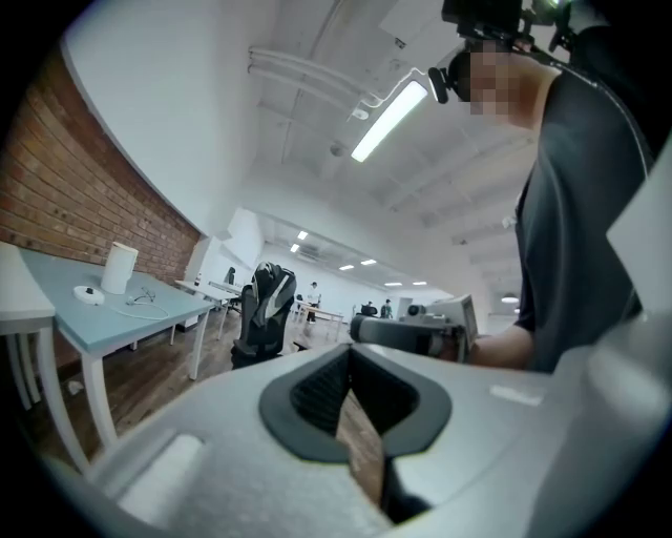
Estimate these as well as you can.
Of point x=210, y=225 and point x=416, y=234, the one in front from the camera's view is point x=210, y=225.
The range from the camera to point x=478, y=245 is 3.7 meters.
Of the two, point x=211, y=285 and point x=311, y=250, the farther is point x=311, y=250.
